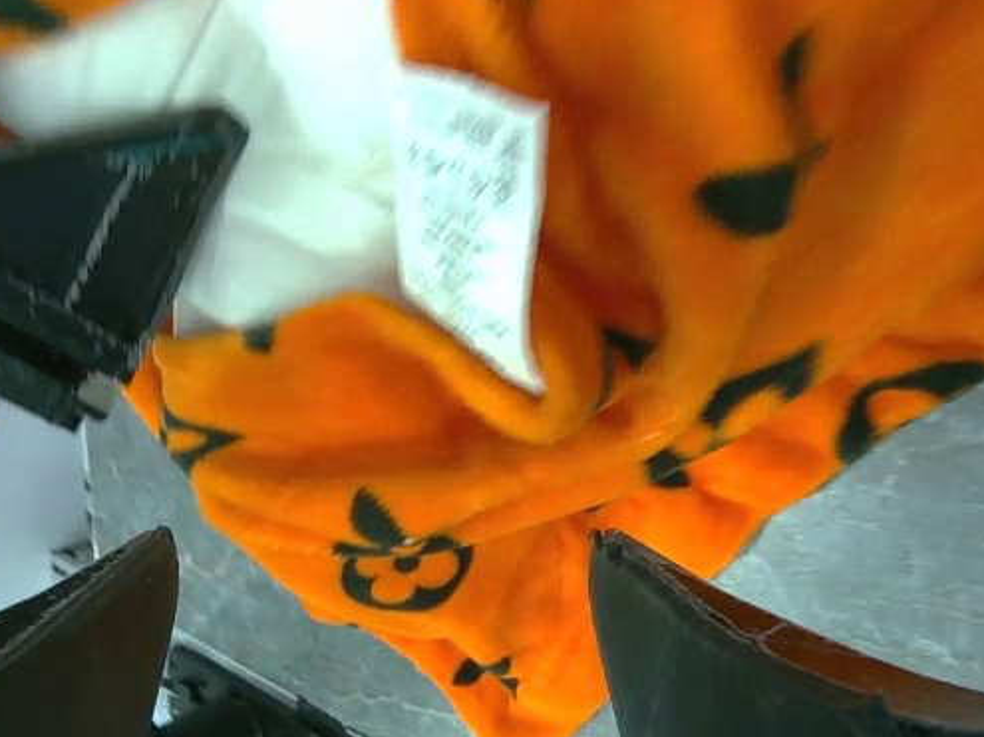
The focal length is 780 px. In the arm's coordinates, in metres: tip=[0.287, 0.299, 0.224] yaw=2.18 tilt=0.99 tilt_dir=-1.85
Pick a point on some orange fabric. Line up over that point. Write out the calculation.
Orange fabric: pixel (780, 267)
Spot straight below the gripper: (647, 475)
Offset right in the image ~ 0.039 m
Offset up in the image ~ 0.057 m
Image right, in the arm's axes = (cos(yaw), sin(yaw)) = (cos(2.18), sin(2.18)) = (-0.572, 0.820)
Image up, in the arm's axes = (-sin(yaw), cos(yaw)) = (-0.820, -0.572)
Move = offset right * image right + offset up * image up = 0.039 * (-0.572, 0.820) + 0.057 * (-0.820, -0.572) = (-0.069, -0.001) m
Goal = tip + move = (0.287, 0.299) + (-0.069, -0.001) = (0.218, 0.298) m
Length of the move = sqrt((-0.069)**2 + (-0.001)**2) = 0.069 m
Lined up already (within 0.02 m)? 0.069 >= 0.02, so no
